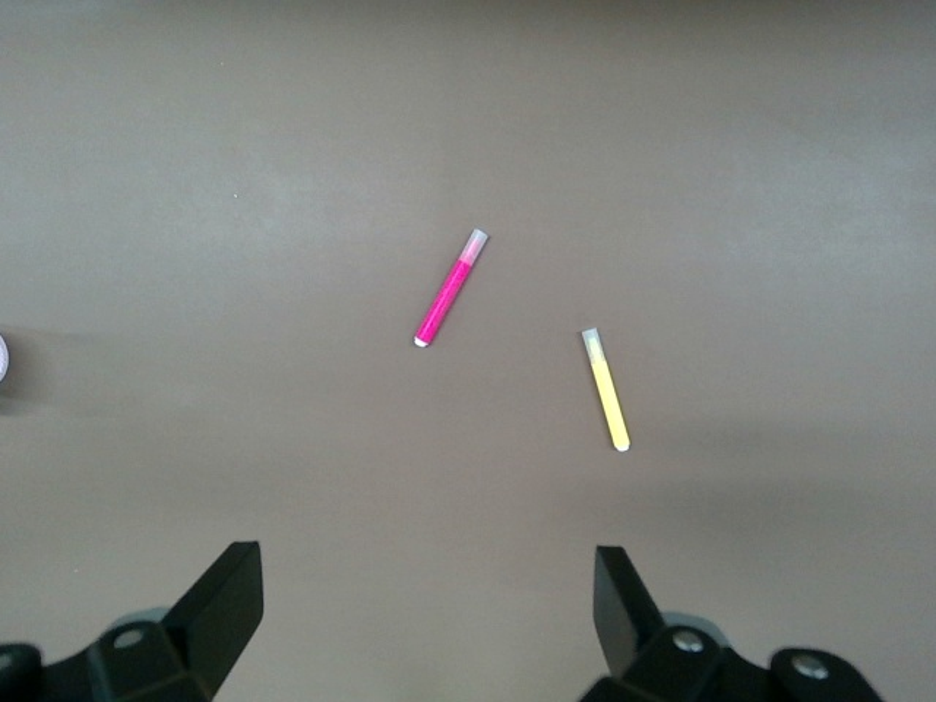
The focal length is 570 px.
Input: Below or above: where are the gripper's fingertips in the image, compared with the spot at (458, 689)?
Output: In the image, the gripper's fingertips are above the spot at (458, 689).
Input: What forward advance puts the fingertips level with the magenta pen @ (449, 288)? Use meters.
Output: Roughly 0.428m.
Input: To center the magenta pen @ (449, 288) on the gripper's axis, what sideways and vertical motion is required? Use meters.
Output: Go 0.008m left and 0.077m up.
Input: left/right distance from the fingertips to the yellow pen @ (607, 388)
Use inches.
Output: 6.0in right, more or less.
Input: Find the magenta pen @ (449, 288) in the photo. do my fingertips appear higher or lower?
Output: In the photo, the fingertips appear lower than the magenta pen @ (449, 288).
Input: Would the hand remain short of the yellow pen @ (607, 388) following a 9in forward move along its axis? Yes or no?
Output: yes
